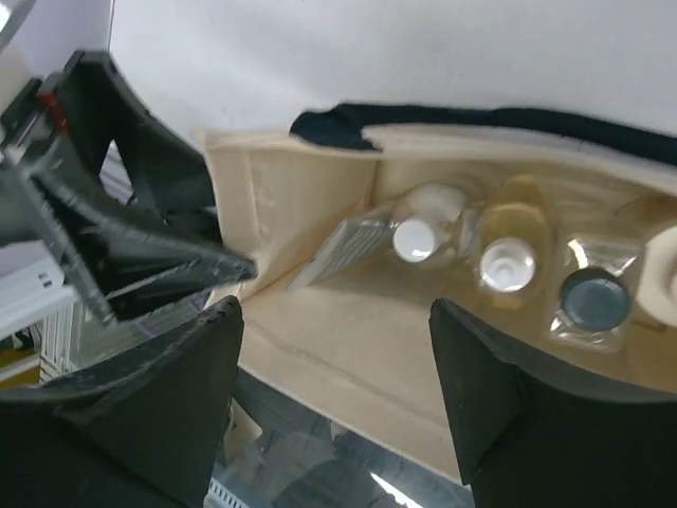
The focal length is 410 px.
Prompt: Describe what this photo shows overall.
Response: A beige fabric bin or open compartment with a dark edge holds several bottles and containers in a row, along with a flat item leaning to one side. Two dark gripper fingers reach in from the bottom of the view, and another black gripper-like device is at the left. The surroundings include a plain pale surface and some clutter.

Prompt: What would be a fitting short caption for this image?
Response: Gripper reaching toward containers in a beige bin

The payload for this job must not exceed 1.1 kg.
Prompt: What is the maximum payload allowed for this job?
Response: The maximum payload allowed is 1.1 kg.

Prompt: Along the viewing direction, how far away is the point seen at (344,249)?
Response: The distance from the camera to the point seen at (344,249) is 30.4 centimetres.

